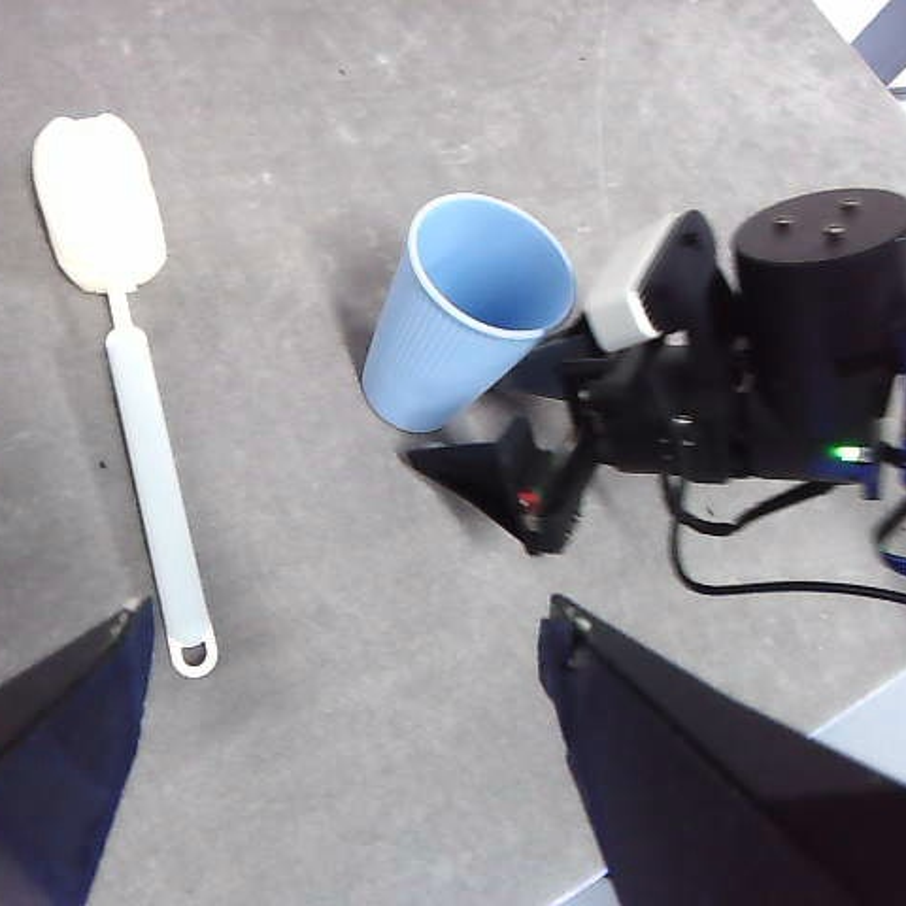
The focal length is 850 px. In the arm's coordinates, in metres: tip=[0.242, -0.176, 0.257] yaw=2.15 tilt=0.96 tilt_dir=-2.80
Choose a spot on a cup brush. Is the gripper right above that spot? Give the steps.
Cup brush: pixel (138, 418)
Where the gripper would land: (149, 850)
Offset right in the image ≈ -0.030 m
Offset up in the image ≈ 0.175 m
Image right, in the arm's axes = (cos(yaw), sin(yaw)) = (cos(2.15), sin(2.15)) = (-0.547, 0.837)
Image up, in the arm's axes = (-sin(yaw), cos(yaw)) = (-0.837, -0.547)
Move = offset right · image right + offset up · image up = -0.030 · (-0.547, 0.837) + 0.175 · (-0.837, -0.547) = (-0.130, -0.121) m
Goal = tip + move = (0.242, -0.176) + (-0.130, -0.121) = (0.112, -0.297) m
Length of the move = √((-0.130)² + (-0.121)²) = 0.178 m
Lined up (within 0.02 m)? 0.178 ≥ 0.02, so no
